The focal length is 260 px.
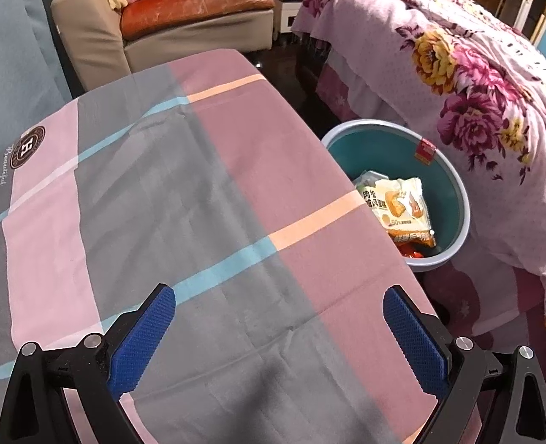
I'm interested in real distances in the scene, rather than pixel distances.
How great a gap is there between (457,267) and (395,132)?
29.1 centimetres

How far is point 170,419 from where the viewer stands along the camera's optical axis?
0.454 feet

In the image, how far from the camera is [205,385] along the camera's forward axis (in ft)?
0.505

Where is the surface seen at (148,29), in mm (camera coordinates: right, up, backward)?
(-485, 732, -707)

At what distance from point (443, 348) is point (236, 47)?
121.5cm

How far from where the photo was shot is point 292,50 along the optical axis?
1.287 m

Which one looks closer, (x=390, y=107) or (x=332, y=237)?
(x=332, y=237)

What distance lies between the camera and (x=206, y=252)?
0.199m

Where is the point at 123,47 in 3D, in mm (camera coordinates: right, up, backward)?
(-596, 683, -731)

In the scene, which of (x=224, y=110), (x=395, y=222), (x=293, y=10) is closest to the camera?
(x=224, y=110)

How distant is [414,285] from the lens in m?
0.193

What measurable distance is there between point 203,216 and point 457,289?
1.719 ft

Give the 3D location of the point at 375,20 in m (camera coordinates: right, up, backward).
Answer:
(0.211, 0.419, -0.388)

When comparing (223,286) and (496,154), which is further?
(496,154)

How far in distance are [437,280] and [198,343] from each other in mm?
520

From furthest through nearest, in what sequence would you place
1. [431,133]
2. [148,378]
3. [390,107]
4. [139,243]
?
[390,107], [431,133], [139,243], [148,378]

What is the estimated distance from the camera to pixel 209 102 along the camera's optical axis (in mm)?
281

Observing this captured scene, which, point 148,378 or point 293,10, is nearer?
point 148,378

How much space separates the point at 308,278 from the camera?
193 millimetres

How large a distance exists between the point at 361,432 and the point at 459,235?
26.0 cm

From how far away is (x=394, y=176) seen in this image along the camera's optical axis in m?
0.419

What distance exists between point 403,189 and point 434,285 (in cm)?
29.5

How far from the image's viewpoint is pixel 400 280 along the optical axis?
19.5 cm
